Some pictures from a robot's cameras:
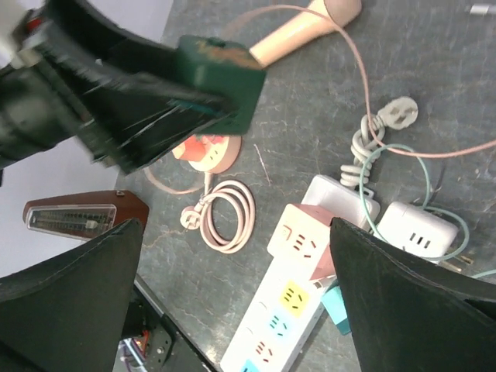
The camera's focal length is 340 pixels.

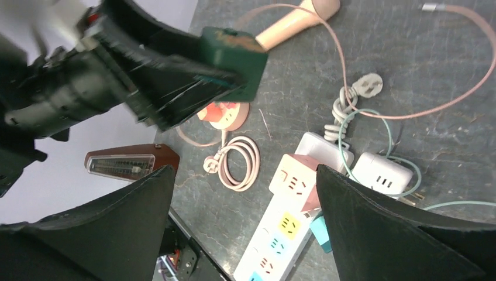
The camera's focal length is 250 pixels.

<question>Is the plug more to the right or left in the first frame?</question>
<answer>Right</answer>
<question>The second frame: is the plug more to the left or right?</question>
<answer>Right</answer>
